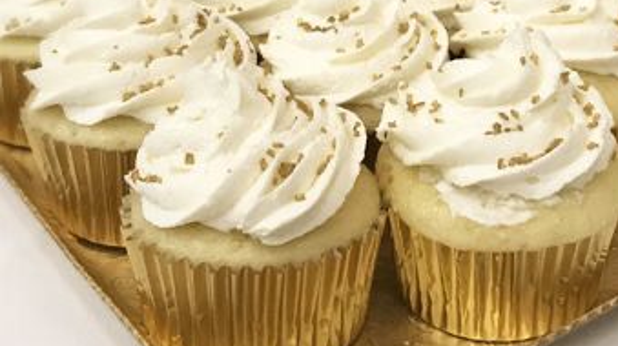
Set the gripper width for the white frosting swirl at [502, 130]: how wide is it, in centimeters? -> It's about 6.5 centimeters across.
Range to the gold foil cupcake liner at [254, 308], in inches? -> About 19.2 inches.
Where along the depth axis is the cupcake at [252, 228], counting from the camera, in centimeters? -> Around 48.0 centimeters.
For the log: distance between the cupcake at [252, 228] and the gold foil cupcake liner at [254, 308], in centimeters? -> Roughly 2.4 centimeters in a straight line.
